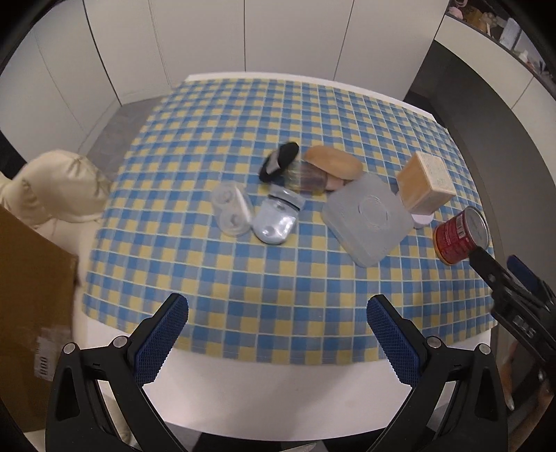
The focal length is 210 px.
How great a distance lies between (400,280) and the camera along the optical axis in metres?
0.194

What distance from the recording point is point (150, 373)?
6.1cm

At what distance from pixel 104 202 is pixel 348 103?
1.384 feet

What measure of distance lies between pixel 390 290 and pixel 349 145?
190 mm

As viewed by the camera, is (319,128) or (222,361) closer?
(222,361)

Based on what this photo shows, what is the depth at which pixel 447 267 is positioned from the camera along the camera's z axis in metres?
0.202

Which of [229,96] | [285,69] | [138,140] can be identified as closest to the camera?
[138,140]

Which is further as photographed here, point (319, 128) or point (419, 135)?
point (419, 135)

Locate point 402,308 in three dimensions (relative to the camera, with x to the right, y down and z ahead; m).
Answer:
(0.130, 0.076, 0.184)

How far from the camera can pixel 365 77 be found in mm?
822

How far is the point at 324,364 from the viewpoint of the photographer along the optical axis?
0.163m

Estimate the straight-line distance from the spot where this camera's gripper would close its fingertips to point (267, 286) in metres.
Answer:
0.057

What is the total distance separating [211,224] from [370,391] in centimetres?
23.2

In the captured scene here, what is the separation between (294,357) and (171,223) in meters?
0.176

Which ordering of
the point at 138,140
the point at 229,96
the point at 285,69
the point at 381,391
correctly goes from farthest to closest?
the point at 285,69
the point at 229,96
the point at 138,140
the point at 381,391

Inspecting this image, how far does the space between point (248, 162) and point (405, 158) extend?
22.7 cm

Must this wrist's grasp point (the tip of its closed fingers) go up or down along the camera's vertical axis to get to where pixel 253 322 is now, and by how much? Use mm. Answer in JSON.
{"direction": "down", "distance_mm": 41}

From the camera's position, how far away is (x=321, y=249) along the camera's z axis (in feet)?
0.663

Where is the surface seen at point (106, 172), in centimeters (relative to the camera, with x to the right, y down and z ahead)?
(-82.2, -30.3, 75.7)

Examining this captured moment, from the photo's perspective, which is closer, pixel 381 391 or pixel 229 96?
pixel 381 391

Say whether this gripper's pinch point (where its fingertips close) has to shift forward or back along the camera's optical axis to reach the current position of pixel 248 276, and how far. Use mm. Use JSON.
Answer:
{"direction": "forward", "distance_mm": 58}

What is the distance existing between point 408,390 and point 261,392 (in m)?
0.157

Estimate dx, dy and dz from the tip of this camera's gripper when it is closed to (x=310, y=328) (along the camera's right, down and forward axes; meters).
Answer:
(0.030, 0.048, 0.044)

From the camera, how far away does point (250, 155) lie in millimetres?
238

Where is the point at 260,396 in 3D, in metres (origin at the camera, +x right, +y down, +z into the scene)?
(-0.015, 0.143, 0.149)

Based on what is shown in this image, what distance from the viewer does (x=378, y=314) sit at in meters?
0.092

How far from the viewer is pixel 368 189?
7.94 inches
